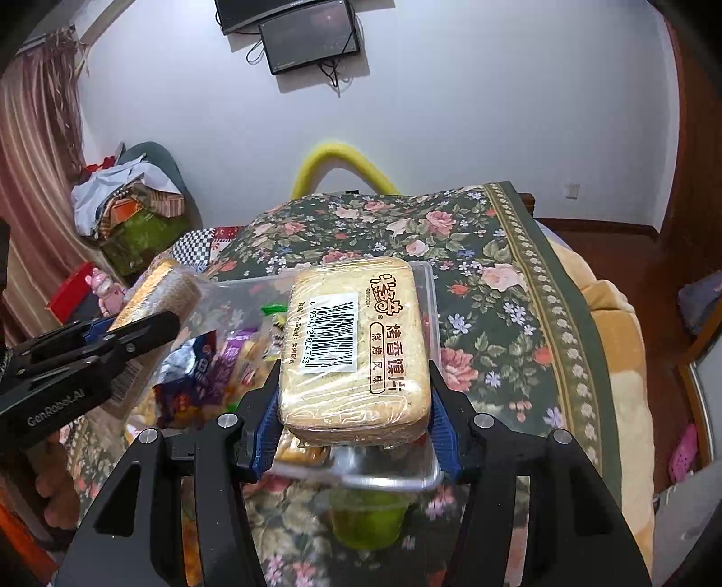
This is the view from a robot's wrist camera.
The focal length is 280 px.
Question: To pick up the barcode at pixel x=329, y=345, how wide is it across? Tell me briefly.
Answer: 2 centimetres wide.

Question: Now determine: the barcode at pixel x=329, y=345 or the yellow arch at pixel x=324, y=151, which is farther from the camera? Tell me briefly.
Answer: Probably the yellow arch.

